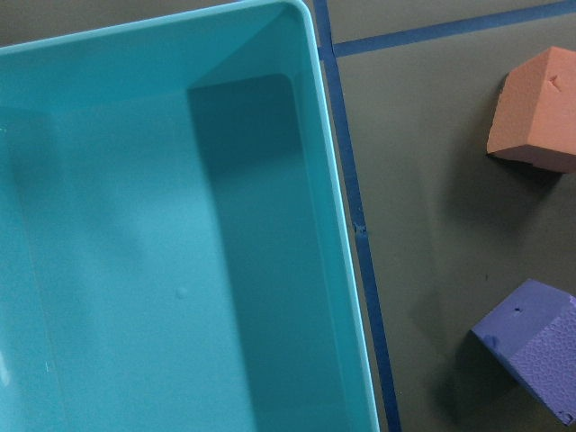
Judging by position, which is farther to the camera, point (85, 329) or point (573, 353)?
point (85, 329)

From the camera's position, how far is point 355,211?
0.321m

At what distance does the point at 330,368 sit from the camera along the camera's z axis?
12.90 inches

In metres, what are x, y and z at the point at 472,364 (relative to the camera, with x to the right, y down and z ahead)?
(0.144, 0.114, 0.327)

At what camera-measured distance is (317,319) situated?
1.067 ft

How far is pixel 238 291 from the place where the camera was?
325 mm

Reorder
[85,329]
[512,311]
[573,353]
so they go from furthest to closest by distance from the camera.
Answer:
[85,329]
[512,311]
[573,353]

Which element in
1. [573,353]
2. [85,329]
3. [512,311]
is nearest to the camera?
[573,353]

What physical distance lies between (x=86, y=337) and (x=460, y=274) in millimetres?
295

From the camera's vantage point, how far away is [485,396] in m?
0.328

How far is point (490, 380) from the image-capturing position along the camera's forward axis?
32.7cm

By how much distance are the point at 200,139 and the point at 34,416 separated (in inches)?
9.53

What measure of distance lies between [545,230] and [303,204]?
0.186 metres

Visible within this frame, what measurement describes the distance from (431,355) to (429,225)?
0.333 ft

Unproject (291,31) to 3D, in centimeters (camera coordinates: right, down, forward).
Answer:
(0.2, -10.6, 23.8)

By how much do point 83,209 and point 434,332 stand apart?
0.288 m

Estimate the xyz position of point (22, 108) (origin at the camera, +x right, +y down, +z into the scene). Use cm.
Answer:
(-18.9, -7.8, 29.6)

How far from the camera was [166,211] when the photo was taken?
1.055 feet

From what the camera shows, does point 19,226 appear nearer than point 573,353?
No

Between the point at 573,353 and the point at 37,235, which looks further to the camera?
the point at 37,235

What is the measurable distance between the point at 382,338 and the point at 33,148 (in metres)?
0.306

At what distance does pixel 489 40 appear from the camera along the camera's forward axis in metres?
0.311

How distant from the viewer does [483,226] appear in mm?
320
